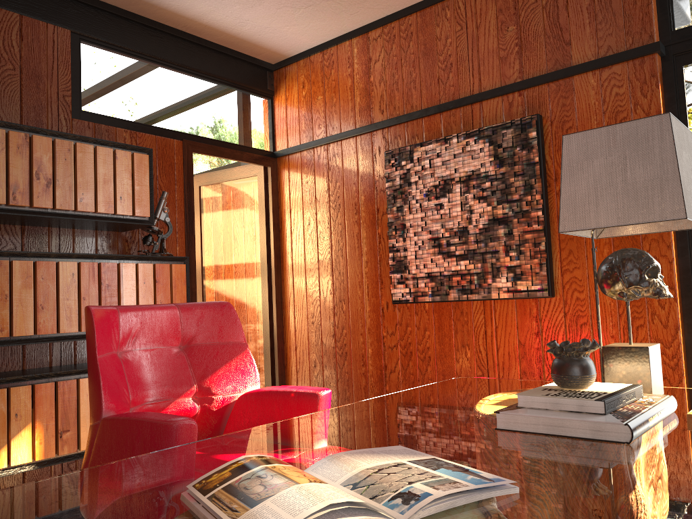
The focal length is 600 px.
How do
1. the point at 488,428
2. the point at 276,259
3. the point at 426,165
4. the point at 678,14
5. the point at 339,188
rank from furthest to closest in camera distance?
the point at 276,259
the point at 339,188
the point at 426,165
the point at 678,14
the point at 488,428

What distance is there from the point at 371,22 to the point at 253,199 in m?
1.39

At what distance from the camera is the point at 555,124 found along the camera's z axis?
2835 mm

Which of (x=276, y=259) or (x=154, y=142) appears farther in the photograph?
(x=276, y=259)

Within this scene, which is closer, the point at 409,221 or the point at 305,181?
the point at 409,221

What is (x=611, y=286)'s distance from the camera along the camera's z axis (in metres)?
1.65

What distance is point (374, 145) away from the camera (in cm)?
354

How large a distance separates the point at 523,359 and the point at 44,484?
7.62 feet

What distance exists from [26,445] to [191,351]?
902mm

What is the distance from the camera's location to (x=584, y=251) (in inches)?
108

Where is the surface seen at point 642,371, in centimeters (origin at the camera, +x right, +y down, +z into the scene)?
(79, 30, 159)

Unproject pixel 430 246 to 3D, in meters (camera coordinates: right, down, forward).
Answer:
(0.45, -0.07, 3.18)

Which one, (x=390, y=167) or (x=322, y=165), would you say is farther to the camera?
(x=322, y=165)

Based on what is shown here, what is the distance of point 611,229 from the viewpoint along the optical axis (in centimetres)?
186

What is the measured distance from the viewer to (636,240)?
2.59 metres

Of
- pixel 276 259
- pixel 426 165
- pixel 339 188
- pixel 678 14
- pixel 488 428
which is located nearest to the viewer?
pixel 488 428

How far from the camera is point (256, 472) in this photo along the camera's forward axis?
2.94ft

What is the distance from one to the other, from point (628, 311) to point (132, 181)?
2282mm

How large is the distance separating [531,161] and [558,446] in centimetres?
194

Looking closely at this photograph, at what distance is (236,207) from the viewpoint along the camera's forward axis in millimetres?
4196

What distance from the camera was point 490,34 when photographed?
10.1ft

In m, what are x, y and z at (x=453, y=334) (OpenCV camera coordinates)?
(0.57, 0.40, 3.16)

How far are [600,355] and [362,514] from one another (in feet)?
3.90
